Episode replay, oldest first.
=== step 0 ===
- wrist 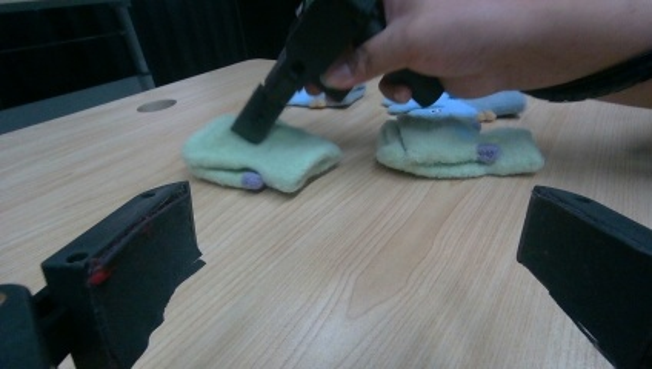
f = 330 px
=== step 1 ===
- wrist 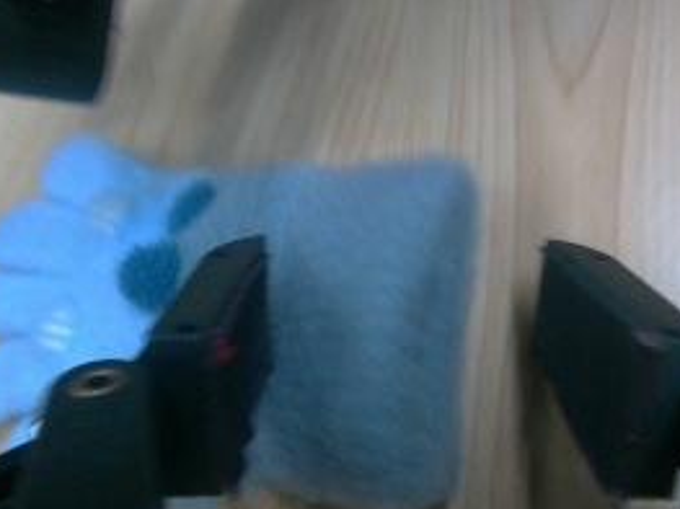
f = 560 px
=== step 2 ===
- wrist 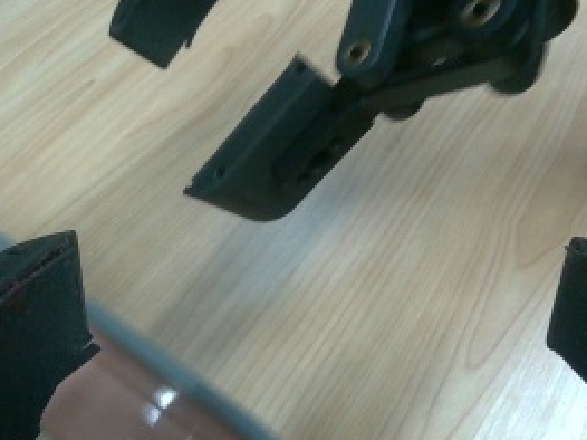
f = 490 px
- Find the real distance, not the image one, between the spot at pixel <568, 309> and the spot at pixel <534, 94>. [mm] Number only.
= 246
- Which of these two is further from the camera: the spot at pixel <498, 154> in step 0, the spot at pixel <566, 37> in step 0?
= spot at pixel <498, 154> in step 0
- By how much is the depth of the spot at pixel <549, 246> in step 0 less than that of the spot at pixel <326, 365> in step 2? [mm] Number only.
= 130
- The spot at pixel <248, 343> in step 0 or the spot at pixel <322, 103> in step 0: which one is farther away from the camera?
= spot at pixel <322, 103> in step 0
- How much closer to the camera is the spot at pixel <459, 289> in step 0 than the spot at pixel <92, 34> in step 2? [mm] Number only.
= 191
